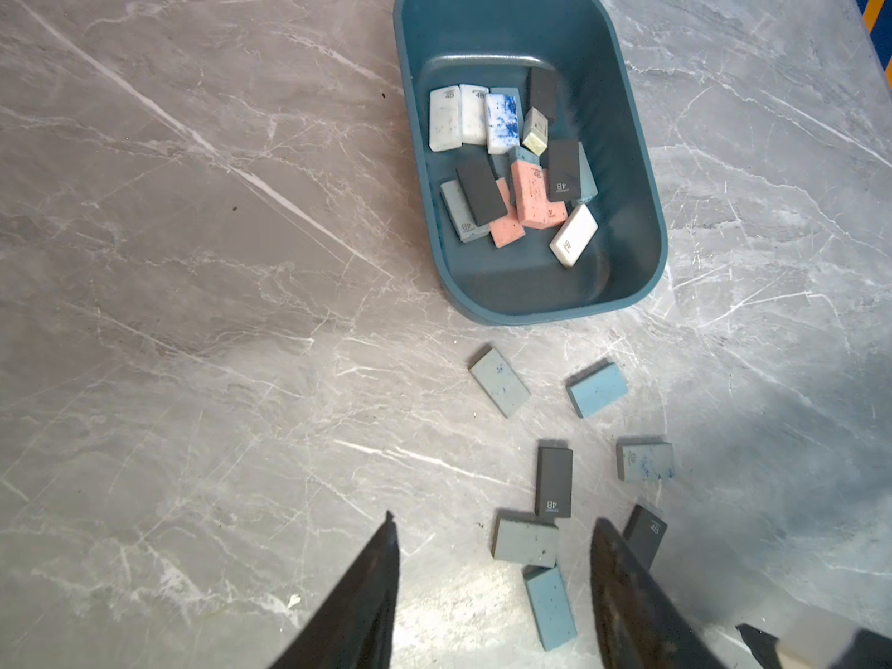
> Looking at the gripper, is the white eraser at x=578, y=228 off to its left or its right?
Pretty sure it's right.
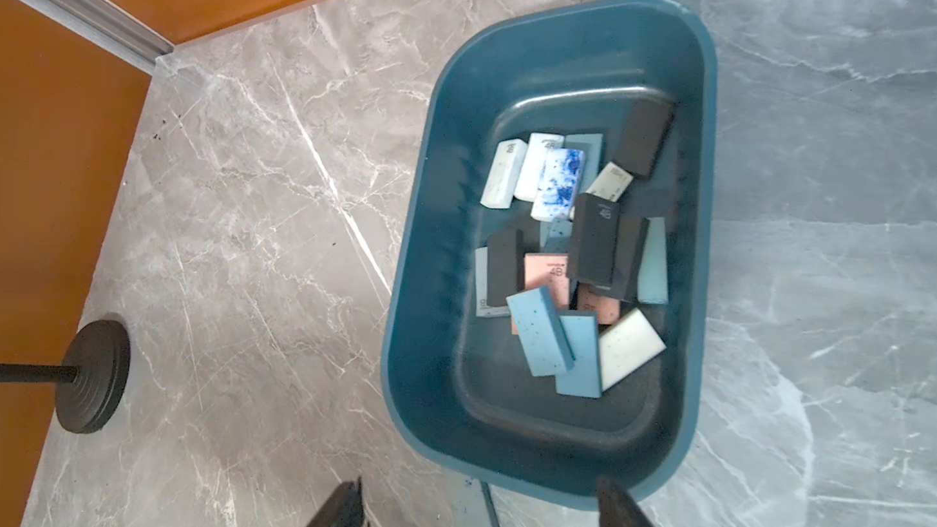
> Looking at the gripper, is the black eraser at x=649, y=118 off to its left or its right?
Pretty sure it's right.
